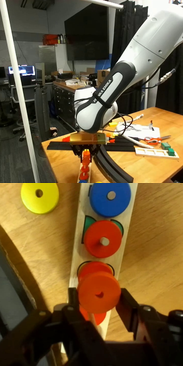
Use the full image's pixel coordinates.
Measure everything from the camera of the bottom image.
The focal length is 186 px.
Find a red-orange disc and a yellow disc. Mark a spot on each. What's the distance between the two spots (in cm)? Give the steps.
Red-orange disc: pixel (96, 250), depth ~ 18.5 cm
Yellow disc: pixel (39, 198), depth ~ 18.1 cm
Offset across the image ~ 7.5 cm
Depth offset = 18.5 - 18.1 = 0.4 cm
Total distance = sqrt(offset across the image**2 + depth offset**2) = sqrt(7.5**2 + 0.4**2) = 7.5 cm
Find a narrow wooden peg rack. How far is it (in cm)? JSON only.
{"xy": [78, 253], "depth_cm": 19.7}
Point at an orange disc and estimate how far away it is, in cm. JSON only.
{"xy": [99, 285], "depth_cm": 15.6}
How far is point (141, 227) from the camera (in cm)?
20.4
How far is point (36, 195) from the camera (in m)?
0.183
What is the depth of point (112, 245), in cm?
18.2
